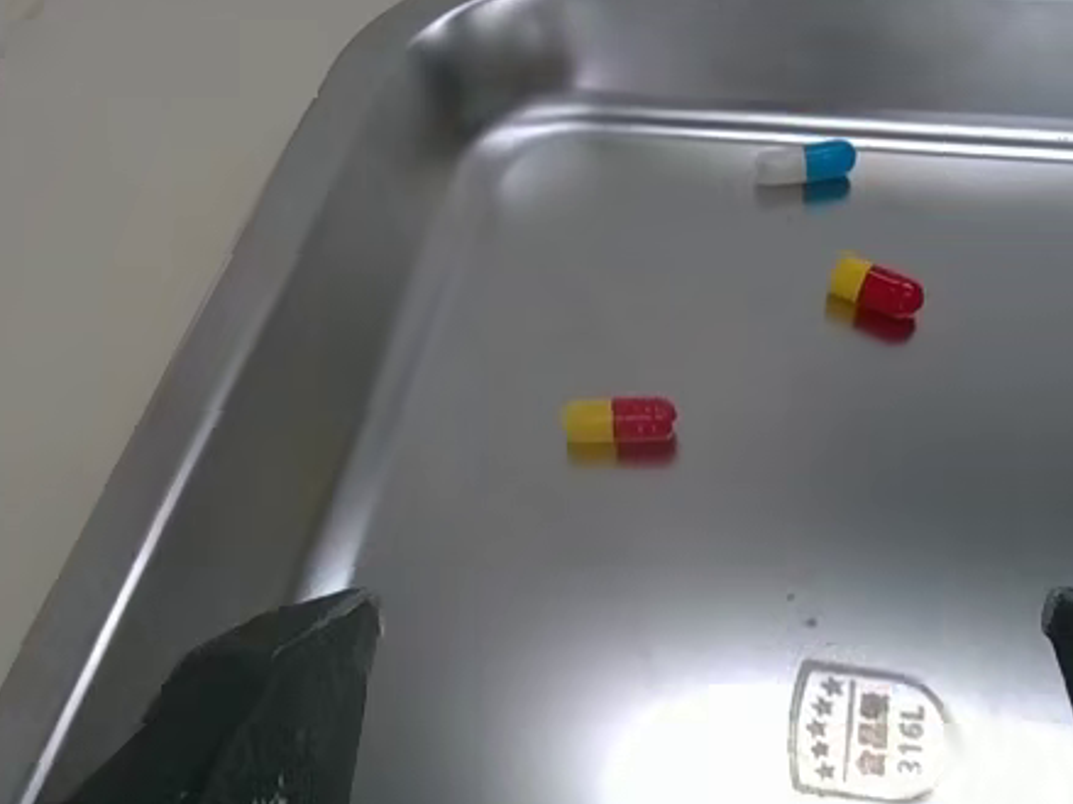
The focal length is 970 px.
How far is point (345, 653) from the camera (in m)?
0.090
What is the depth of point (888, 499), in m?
0.158
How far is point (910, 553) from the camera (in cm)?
15.2
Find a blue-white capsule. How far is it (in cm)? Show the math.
Position in the image: (822, 160)
Edge pixels: (757, 170), (856, 156)
Size in pixels = sqrt((856 - 757)**2 + (170 - 156)**2) = 100 px
Actual size ~ 2.0 cm
Distance = focal length * actual size / size in pixels = 970 * 2.0 / 100 = 19.4 cm
